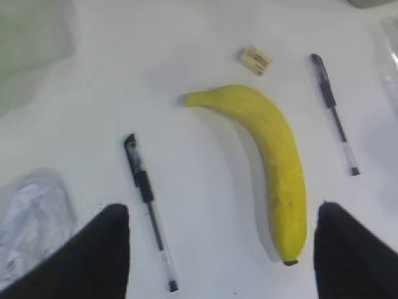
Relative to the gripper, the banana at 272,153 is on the right.
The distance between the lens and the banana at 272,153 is 435 mm.
